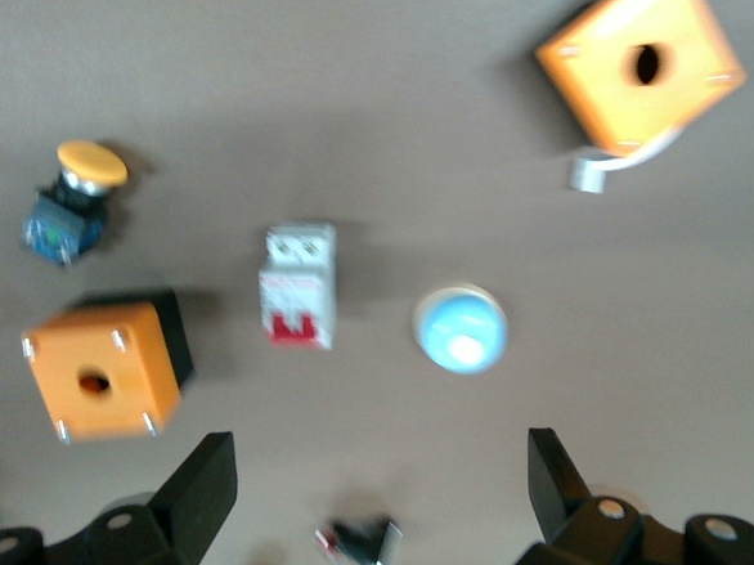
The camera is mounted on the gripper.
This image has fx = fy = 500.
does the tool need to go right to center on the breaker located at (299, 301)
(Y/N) N
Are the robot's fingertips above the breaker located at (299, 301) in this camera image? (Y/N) N
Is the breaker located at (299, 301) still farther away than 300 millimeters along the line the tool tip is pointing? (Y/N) N
